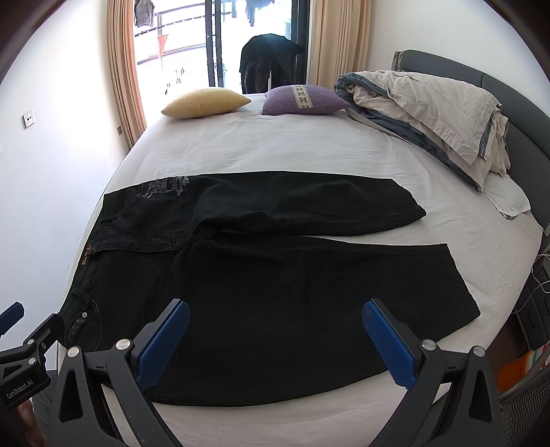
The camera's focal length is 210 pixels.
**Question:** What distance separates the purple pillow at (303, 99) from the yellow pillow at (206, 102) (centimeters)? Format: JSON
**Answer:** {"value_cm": 40.3}

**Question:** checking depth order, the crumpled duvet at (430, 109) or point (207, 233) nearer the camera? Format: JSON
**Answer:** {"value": "point (207, 233)"}

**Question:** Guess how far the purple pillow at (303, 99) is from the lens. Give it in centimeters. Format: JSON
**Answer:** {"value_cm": 75.0}

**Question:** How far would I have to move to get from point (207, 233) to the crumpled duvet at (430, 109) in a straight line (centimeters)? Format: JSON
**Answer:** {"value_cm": 97.7}

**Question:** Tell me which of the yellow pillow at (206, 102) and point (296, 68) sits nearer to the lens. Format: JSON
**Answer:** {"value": "yellow pillow at (206, 102)"}

